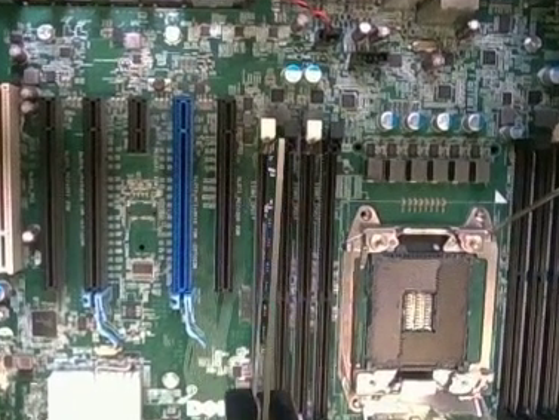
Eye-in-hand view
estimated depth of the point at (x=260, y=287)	11.2 in
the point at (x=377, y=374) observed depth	11.5 in
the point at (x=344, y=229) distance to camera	11.3 in
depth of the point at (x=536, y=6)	11.5 in
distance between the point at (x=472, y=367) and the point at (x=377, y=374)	1.9 in
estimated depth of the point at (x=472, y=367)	11.8 in
